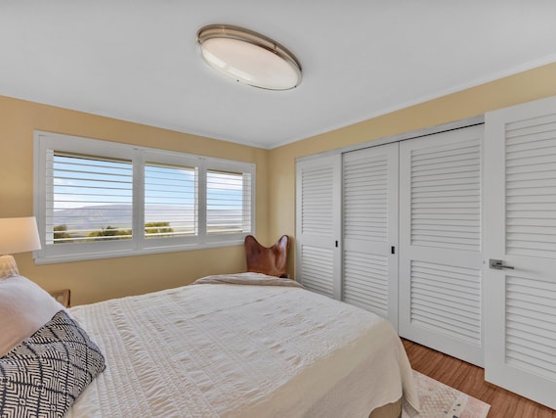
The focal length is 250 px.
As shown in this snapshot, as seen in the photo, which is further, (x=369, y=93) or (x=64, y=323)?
(x=369, y=93)

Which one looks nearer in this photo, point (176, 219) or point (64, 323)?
point (64, 323)

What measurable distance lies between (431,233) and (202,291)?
2.17m

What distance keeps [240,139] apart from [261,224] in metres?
1.34

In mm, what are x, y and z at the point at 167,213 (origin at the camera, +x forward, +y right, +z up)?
(3056, -1371, -60)

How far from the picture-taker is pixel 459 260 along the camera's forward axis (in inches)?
87.6

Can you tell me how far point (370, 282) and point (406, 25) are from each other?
7.77 feet

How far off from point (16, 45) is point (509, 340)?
3.93 metres

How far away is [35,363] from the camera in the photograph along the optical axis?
2.69 feet

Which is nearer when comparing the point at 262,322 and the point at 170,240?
the point at 262,322

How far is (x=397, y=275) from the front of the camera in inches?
103

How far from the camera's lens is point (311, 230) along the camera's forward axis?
3429mm

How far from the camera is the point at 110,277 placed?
2627mm

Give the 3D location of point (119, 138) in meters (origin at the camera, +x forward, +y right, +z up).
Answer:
(2.70, -1.75, 0.78)

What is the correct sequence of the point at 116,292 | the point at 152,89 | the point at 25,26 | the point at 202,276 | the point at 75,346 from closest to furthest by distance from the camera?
1. the point at 75,346
2. the point at 25,26
3. the point at 152,89
4. the point at 116,292
5. the point at 202,276

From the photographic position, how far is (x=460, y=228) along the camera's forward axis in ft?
7.29

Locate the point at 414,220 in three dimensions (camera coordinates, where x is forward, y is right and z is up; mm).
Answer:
(2498, 1353, -116)

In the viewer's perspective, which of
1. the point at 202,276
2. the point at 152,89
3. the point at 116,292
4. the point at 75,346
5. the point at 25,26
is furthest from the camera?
the point at 202,276

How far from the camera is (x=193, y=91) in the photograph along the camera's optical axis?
7.15ft

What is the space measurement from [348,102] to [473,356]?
251cm

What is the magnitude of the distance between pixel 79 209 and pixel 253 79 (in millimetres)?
2144

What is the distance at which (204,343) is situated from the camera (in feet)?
4.31

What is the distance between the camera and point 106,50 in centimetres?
161
